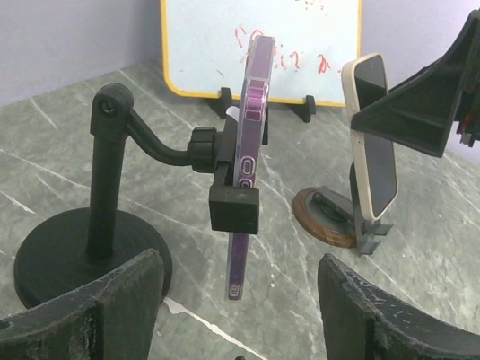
Along the horizontal axis, is the black gooseneck stand at pixel (95, 258) to the left of the gripper?
A: No B: Yes
Answer:
B
For the small grey stand at pixel (364, 235) to reach the purple-cased phone at pixel (248, 132), which depth direction relative to the camera is needed: farther or closer?
A: closer B: farther
Answer:
A
Which direction, right or left, would a robot push the black gooseneck stand at pixel (95, 258) to get it to the cream phone at pixel (374, 150)?
A: left B: right
Answer:
B
In image coordinates, must the purple-cased phone at pixel (248, 132) move up or down to reach the small grey stand at pixel (364, 235)?
A: up B: down
Answer:
B
